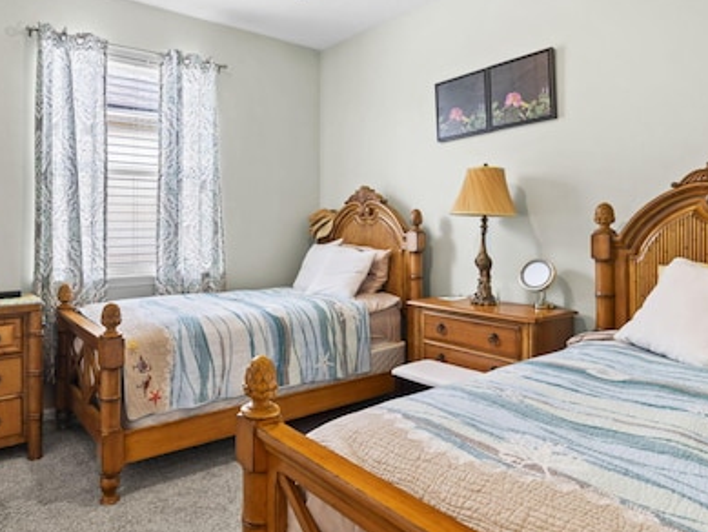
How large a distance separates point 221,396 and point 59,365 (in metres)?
1.17

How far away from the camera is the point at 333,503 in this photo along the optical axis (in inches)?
44.1

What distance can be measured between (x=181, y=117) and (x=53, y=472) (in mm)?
2317

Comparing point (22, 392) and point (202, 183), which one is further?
point (202, 183)

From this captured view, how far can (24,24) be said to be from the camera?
2.95 metres

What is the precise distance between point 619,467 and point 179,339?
196 centimetres

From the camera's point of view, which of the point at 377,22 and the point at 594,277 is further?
the point at 377,22

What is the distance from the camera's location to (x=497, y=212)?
3041mm

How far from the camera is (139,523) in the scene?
220cm

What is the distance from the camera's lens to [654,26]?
2.66 metres

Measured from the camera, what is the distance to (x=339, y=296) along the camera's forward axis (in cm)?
346

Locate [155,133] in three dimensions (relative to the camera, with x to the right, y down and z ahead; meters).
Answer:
(-1.41, -0.93, 3.56)

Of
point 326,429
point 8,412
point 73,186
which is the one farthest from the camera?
point 73,186

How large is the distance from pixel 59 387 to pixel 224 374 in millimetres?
1186

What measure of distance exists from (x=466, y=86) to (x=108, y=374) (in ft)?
8.78

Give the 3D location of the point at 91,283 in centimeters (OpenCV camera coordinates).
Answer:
(-169, 11, 327)

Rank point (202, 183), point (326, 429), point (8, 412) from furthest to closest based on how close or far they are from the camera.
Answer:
1. point (202, 183)
2. point (8, 412)
3. point (326, 429)

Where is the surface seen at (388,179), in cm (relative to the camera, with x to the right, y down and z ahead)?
(24, -66, 401)

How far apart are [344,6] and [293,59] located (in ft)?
2.83

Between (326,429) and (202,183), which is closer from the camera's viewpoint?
(326,429)

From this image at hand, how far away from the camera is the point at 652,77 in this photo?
2688 mm

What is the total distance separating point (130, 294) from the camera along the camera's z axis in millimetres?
3549

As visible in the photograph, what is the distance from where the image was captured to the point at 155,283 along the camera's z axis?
143 inches
